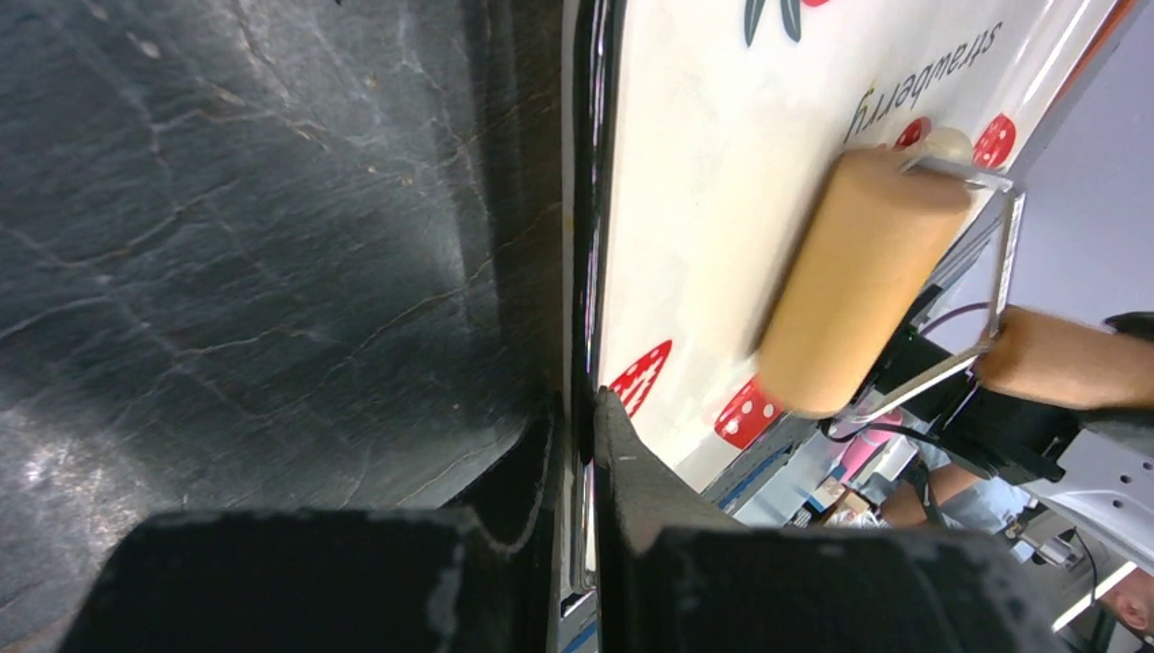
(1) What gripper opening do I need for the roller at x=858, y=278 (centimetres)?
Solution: About 4.1cm.
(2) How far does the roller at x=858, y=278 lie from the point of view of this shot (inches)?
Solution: About 7.4in.
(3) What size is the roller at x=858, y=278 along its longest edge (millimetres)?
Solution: About 98mm.
